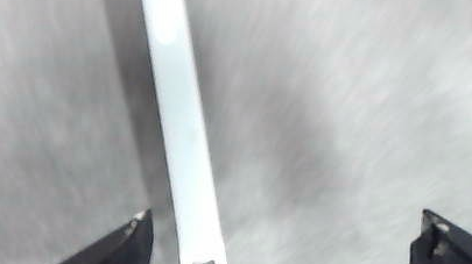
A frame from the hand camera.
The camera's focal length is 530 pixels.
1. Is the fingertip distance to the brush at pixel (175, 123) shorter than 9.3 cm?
No.
